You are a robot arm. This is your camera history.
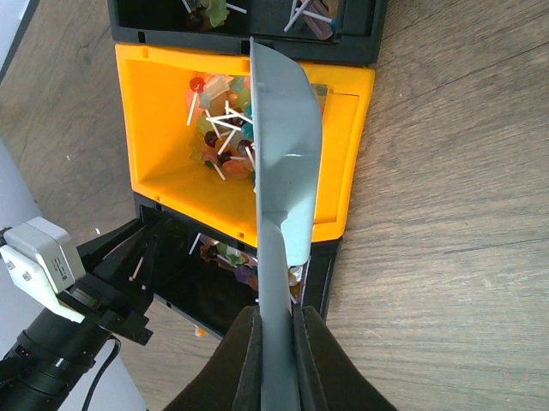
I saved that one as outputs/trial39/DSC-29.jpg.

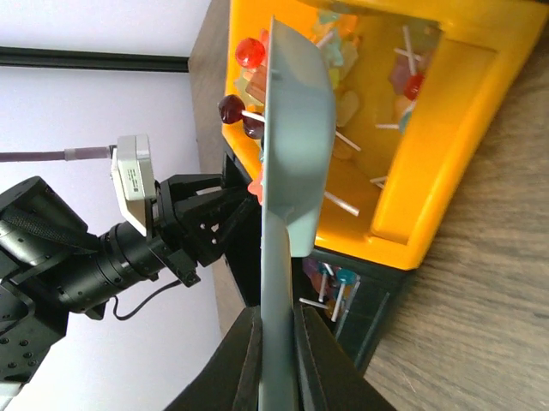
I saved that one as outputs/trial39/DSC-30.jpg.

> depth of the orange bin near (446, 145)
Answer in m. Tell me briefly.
Roughly 0.136 meters from the viewpoint.
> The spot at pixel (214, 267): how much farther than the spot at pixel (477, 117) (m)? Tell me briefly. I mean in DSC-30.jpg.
Just about 0.636 meters.
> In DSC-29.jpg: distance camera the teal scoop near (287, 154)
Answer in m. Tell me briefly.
Looks like 0.114 meters.
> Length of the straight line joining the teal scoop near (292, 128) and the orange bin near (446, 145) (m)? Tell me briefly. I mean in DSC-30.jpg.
Approximately 0.069 meters.
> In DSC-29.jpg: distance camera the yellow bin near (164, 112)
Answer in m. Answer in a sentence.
It's roughly 0.284 meters from the lens.
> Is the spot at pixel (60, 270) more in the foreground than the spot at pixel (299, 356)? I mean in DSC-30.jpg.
Nope
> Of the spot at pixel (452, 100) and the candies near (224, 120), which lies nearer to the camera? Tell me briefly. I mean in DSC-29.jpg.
The spot at pixel (452, 100), I think.
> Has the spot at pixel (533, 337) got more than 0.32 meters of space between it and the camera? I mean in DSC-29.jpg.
Nope
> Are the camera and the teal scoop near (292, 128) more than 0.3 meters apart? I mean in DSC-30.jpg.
Nope
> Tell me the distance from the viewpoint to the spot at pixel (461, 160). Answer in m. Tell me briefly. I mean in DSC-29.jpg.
Roughly 0.216 meters from the viewpoint.
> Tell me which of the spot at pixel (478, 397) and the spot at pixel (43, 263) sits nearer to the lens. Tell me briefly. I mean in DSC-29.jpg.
Going with the spot at pixel (43, 263).
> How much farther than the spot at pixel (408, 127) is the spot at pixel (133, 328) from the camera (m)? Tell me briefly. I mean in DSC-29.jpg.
0.045 meters farther.
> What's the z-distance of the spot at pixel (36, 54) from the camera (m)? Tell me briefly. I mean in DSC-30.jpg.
0.694 meters, roughly.
